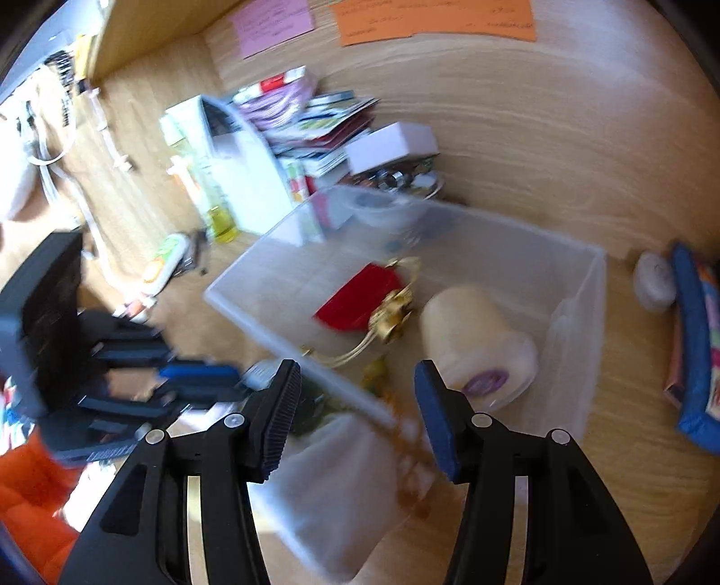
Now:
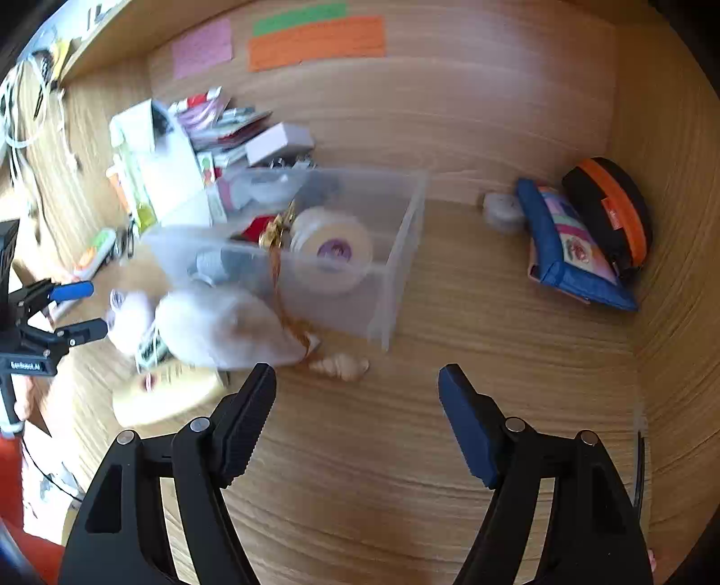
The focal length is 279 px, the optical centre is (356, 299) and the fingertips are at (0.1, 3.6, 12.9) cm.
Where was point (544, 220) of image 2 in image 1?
[701, 338]
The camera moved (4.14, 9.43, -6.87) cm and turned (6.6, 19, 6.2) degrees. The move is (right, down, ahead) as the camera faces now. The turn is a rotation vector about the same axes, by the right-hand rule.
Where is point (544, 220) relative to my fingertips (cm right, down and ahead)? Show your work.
Same point in image 1: (701, 338)
Lens distortion: too large to triangulate
Estimated depth ≈ 22.8 cm
Right of the camera ≈ 19.2 cm
Down from the camera ≈ -8.1 cm
Offset = (right, down, depth) - fingertips = (19.2, -8.1, 22.8) - (0.1, 3.6, 12.9) = (19.1, -11.7, 9.9) cm
Between the fingers? no
